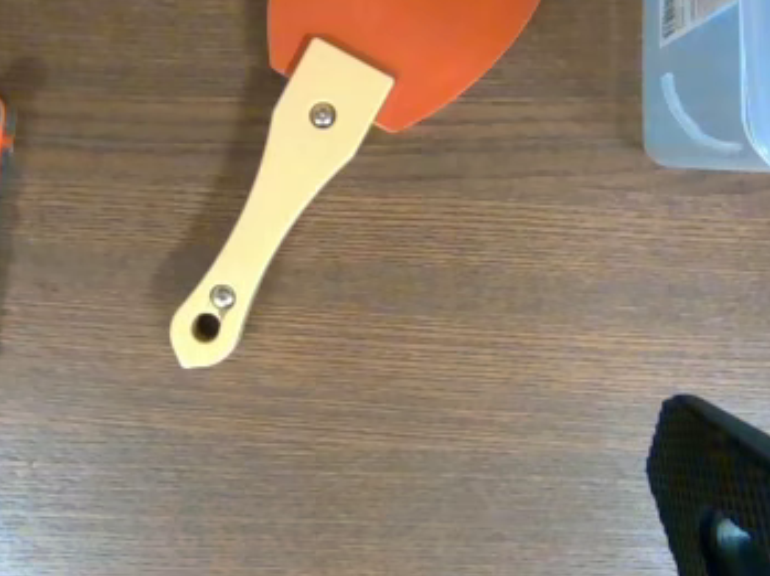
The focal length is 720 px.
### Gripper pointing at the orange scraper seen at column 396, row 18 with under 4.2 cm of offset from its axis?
yes

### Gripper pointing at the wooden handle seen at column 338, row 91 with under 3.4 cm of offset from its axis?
yes

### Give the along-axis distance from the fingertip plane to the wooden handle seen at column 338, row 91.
I'd say 17.8 cm.

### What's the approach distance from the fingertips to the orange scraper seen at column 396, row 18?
19.3 cm.

